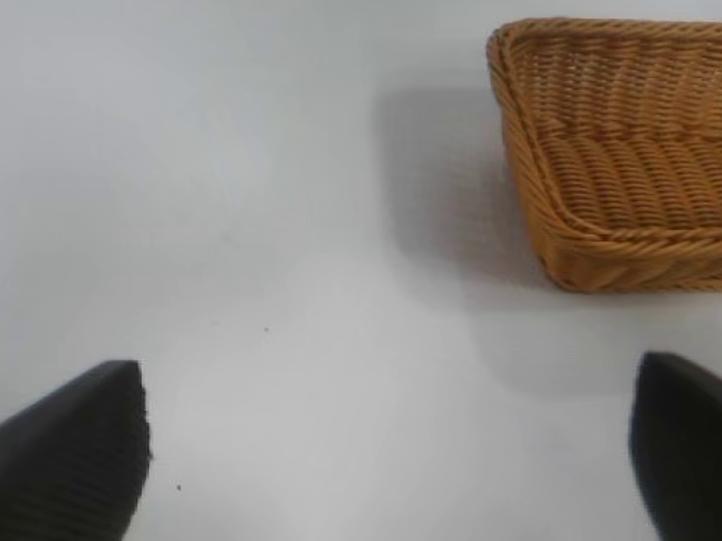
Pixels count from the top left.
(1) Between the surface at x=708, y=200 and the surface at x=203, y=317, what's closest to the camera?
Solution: surface at x=203, y=317
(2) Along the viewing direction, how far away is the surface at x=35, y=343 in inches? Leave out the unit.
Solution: 16.2
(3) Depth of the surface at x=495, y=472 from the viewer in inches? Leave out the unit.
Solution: 15.2
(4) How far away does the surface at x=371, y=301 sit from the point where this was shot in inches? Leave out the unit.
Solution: 17.4
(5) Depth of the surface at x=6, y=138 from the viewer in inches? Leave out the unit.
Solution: 19.6
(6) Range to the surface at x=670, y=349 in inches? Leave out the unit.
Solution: 17.3
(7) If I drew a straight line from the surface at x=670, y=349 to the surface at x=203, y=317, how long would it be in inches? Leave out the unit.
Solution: 10.8
